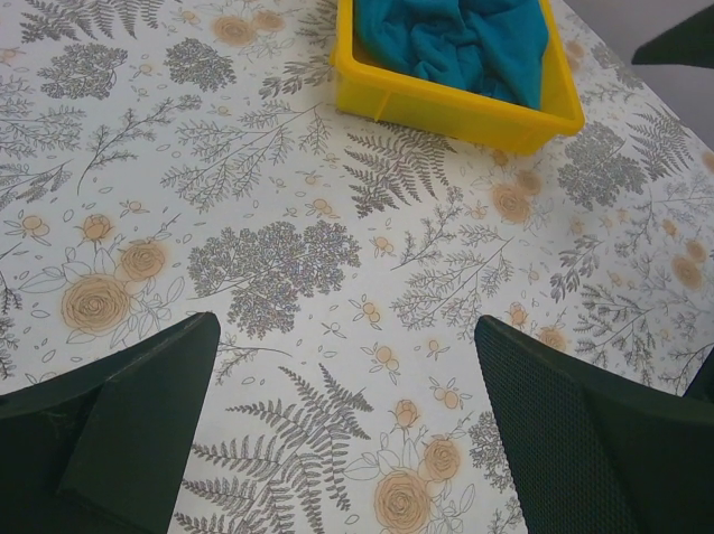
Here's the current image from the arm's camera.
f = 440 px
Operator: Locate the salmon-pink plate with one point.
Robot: no salmon-pink plate in view
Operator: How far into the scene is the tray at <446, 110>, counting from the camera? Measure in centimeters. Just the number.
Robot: 40.0
